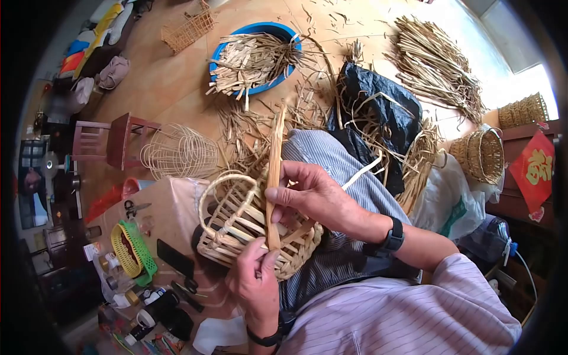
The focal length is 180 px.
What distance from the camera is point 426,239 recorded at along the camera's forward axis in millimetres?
226

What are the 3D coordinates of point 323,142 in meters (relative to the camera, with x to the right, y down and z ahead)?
(0.073, -0.083, 0.369)

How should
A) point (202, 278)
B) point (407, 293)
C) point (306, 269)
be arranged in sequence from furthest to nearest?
point (202, 278), point (306, 269), point (407, 293)

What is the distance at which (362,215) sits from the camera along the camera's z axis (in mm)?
224

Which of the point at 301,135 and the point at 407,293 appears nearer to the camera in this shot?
the point at 407,293

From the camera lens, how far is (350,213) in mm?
218

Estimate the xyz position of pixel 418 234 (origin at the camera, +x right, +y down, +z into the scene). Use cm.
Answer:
(20.9, 8.6, 22.8)

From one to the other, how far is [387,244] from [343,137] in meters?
0.594

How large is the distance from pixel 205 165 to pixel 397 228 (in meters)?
0.763

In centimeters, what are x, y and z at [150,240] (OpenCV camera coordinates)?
(-48.2, 20.5, 47.4)

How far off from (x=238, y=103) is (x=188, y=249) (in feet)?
2.315

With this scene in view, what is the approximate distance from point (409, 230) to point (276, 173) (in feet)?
0.739

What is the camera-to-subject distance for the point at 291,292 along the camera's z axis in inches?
14.33

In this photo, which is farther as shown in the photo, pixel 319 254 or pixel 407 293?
pixel 319 254

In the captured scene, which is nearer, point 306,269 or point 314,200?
point 314,200

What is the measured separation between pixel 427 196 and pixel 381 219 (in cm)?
72.6

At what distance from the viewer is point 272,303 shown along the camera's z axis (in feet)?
0.778

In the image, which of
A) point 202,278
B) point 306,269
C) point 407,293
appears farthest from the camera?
point 202,278

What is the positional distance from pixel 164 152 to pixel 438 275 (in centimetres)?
107.0

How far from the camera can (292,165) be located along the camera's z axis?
25.1 cm

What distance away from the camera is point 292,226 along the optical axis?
0.299 m

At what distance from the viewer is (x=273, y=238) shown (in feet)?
0.890

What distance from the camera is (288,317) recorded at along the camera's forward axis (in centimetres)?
28.3
